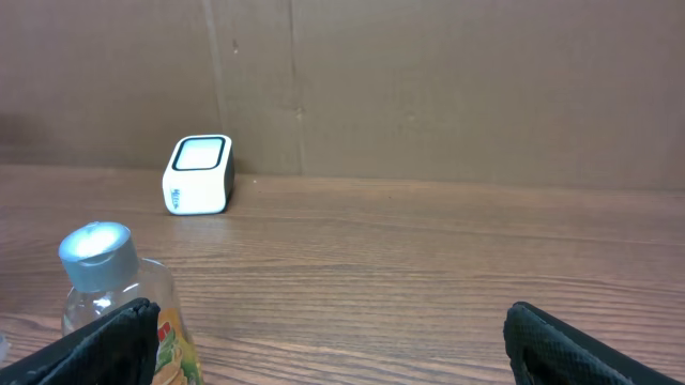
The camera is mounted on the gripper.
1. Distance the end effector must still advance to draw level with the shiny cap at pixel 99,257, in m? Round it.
0.07
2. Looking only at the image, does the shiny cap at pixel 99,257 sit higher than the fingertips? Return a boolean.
True
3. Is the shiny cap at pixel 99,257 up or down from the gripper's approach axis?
down
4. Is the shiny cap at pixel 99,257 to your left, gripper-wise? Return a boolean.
True
